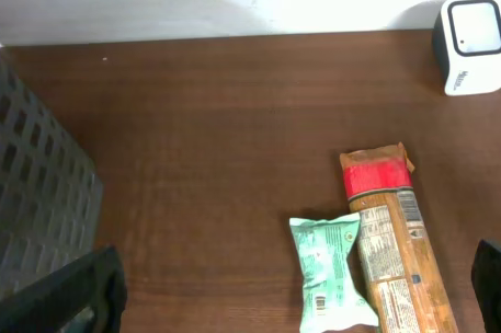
The Euclidean distance from the gripper fingertips to the green packet is 0.328 m.
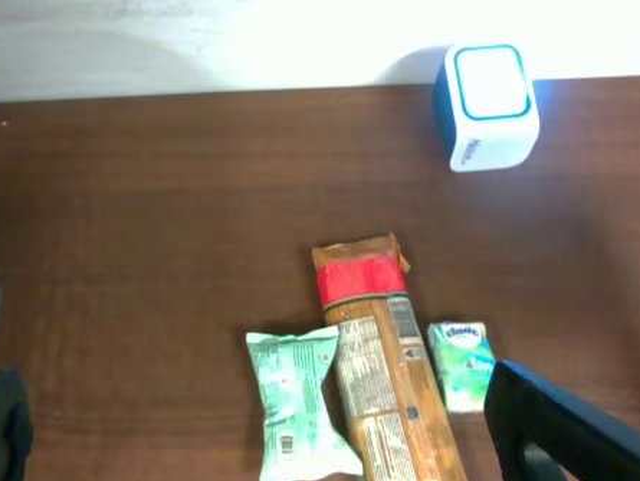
The Euclidean distance from the gripper fingertips to the green packet at pixel x=458, y=340 is 0.376 m.
